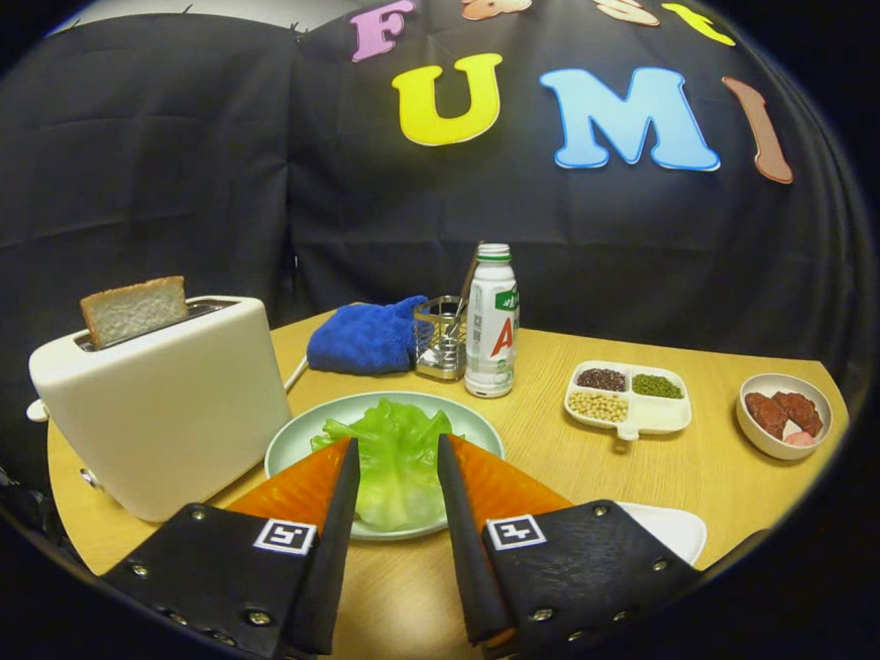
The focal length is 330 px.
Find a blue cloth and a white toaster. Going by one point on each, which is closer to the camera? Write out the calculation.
Blue cloth: at (361, 343), depth ≈ 47.2 cm
White toaster: at (163, 401), depth ≈ 17.9 cm
Compare the depths: 17.9 < 47.2
Closer to the camera: white toaster
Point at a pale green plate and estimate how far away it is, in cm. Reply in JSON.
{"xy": [290, 446], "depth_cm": 27.2}
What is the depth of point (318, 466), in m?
0.111
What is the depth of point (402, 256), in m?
0.824
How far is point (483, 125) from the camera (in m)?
0.614
